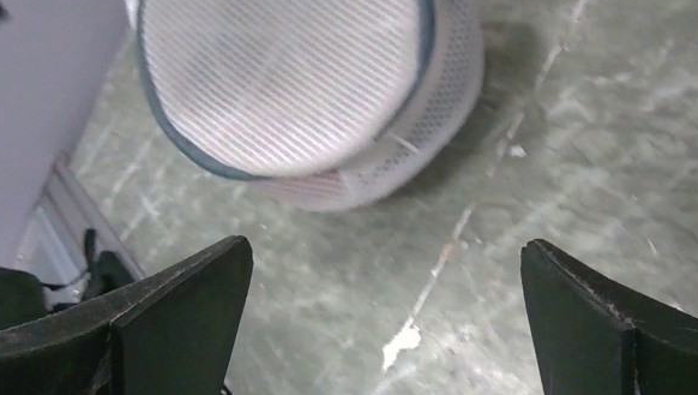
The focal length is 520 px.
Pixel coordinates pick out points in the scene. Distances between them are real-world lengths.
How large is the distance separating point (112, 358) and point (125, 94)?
57.0cm

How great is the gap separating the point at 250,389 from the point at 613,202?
0.934 feet

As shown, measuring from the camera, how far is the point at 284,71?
0.278 metres

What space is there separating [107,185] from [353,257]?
36.1cm

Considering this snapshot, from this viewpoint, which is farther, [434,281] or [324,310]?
[324,310]

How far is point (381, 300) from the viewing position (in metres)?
0.326

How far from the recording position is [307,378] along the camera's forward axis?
0.356 meters

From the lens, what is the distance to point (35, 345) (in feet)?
0.257

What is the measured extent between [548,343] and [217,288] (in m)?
0.079

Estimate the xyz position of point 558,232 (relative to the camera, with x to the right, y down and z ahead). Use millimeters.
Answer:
(108, 18, 259)

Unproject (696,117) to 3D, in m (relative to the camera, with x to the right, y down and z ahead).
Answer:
(0.161, -0.037, 0.223)

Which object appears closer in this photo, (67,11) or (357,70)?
(357,70)

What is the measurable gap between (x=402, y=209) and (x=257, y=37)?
132mm

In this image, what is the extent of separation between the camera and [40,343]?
0.079 meters

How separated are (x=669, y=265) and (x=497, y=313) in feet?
0.294

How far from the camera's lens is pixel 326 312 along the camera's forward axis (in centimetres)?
35.4

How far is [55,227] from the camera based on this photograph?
0.648m

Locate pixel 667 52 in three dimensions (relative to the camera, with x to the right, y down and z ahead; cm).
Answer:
(15.6, -7.1, 23.6)

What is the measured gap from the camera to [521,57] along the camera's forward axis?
0.288 m

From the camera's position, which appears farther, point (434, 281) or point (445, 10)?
point (434, 281)

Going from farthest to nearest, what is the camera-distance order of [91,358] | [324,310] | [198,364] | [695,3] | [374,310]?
[324,310], [374,310], [695,3], [198,364], [91,358]

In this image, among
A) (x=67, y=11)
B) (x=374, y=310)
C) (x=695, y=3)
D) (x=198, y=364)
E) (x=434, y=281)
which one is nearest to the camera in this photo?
(x=198, y=364)

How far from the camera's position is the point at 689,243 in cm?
21.8
